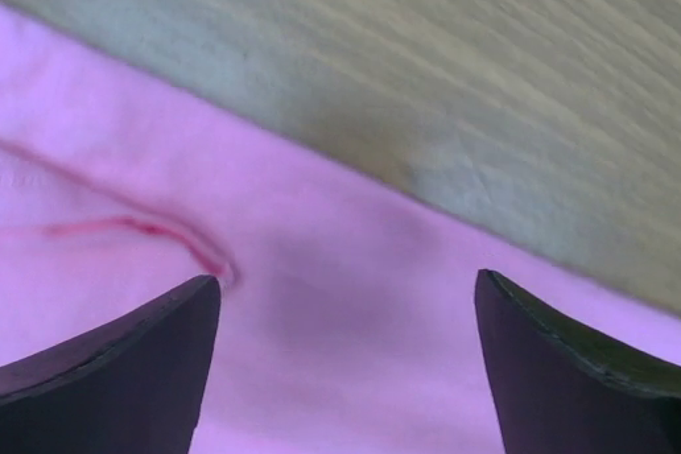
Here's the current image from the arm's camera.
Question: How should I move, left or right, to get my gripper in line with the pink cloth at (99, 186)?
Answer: left

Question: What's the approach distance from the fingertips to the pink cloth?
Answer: about 4.0 centimetres

